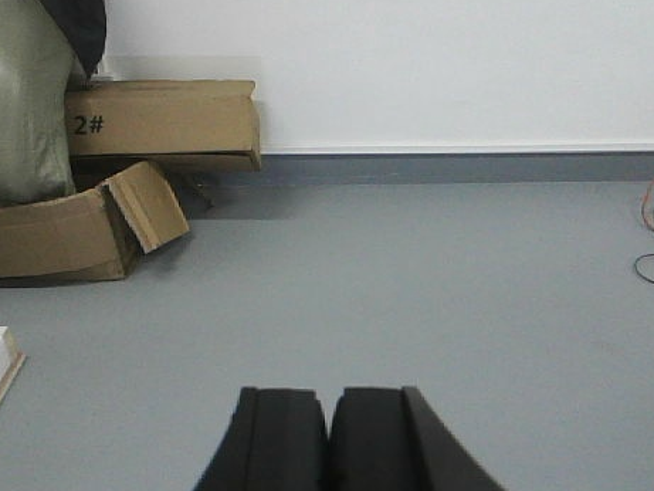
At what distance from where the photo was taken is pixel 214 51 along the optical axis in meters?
2.072

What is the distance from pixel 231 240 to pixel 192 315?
359mm

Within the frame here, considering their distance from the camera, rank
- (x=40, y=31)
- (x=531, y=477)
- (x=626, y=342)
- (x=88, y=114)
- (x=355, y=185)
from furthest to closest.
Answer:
(x=355, y=185), (x=88, y=114), (x=40, y=31), (x=626, y=342), (x=531, y=477)

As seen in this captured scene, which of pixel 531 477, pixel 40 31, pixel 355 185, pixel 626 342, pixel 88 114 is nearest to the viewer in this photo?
pixel 531 477

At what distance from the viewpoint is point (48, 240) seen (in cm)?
170.9

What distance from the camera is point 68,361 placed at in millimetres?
1550

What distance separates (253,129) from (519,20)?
32.17 inches

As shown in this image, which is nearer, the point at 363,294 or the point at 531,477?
the point at 531,477

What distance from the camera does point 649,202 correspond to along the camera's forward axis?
6.986 ft

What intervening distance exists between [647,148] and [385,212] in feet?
2.792

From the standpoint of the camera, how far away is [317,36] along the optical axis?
204.2 centimetres

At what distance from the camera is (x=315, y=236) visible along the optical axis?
78.66 inches

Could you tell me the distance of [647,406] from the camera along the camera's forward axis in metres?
1.405

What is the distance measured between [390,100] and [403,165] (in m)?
0.219

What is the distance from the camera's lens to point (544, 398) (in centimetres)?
142.8

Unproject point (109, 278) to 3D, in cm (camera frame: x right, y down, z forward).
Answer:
(-56.1, 8.6, 182.3)

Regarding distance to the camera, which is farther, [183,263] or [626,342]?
[183,263]

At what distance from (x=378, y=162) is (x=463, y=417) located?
3.472ft

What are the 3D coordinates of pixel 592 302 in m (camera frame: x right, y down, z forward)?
(0.642, 0.139, 1.708)

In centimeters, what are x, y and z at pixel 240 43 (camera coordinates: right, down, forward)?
(-25.2, -58.9, 205.7)

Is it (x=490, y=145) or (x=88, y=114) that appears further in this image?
(x=490, y=145)

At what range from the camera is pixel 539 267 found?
184.5 centimetres

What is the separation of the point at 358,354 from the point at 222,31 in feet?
3.455
